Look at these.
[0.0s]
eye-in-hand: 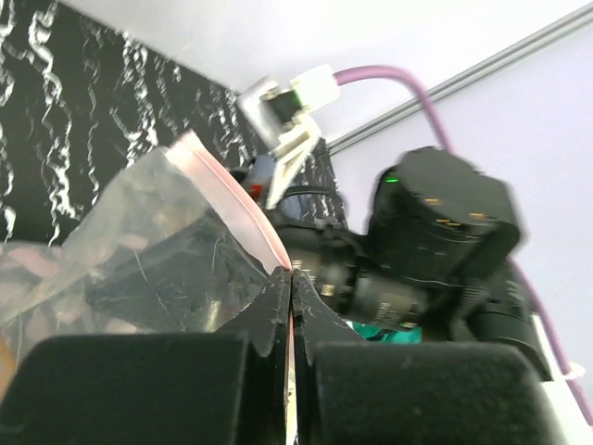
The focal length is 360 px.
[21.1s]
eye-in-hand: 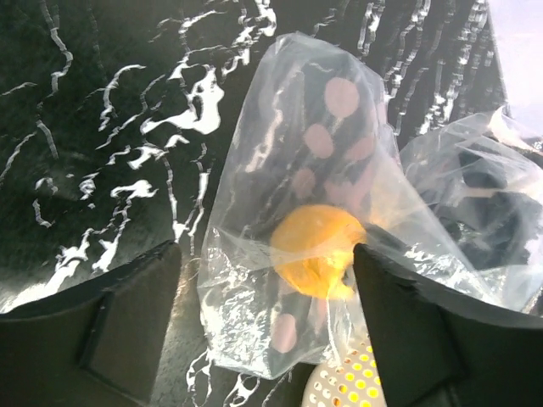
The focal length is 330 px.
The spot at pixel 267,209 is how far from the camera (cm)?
Around 24.1 centimeters.
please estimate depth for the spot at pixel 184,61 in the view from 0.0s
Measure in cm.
Roughly 67.1 centimeters from the viewpoint.
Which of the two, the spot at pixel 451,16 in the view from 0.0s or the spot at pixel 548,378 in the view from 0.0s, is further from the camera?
The spot at pixel 451,16 in the view from 0.0s, I'd say.
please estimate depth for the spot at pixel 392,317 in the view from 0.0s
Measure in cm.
It's about 22.0 centimeters away.
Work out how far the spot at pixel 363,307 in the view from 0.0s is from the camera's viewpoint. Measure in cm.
Roughly 21.5 centimeters.
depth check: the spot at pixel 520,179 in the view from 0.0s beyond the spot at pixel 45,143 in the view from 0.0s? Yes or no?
Yes
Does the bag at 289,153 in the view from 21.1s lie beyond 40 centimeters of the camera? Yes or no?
No
